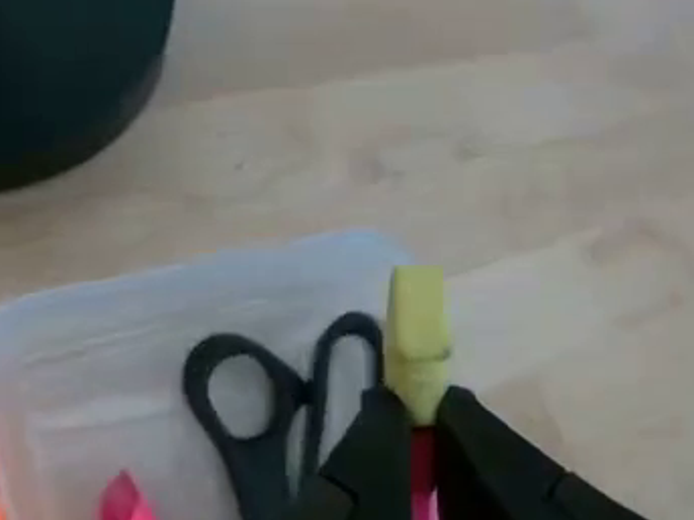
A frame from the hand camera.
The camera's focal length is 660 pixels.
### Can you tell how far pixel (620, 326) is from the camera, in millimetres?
289 millimeters.

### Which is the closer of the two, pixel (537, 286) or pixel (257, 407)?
Pixel (257, 407).

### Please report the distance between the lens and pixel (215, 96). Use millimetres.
258 millimeters.

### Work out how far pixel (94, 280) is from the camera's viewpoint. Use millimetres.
215 millimeters.

